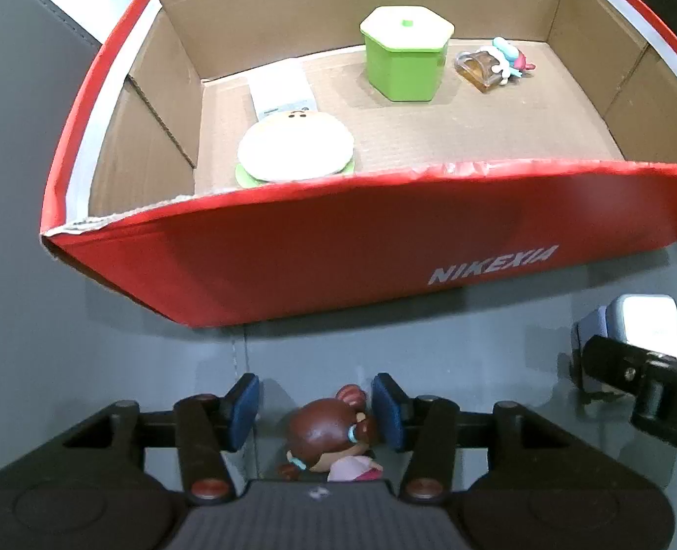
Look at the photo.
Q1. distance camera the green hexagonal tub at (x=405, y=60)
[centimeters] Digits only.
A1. 18.7

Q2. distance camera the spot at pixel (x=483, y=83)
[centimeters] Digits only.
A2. 22.2

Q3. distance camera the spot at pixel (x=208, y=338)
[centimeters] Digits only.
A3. 18.9

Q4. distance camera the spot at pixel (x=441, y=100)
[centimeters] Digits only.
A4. 22.4

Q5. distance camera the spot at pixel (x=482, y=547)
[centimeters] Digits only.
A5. 4.2

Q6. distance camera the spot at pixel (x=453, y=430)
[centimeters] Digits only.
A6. 8.3

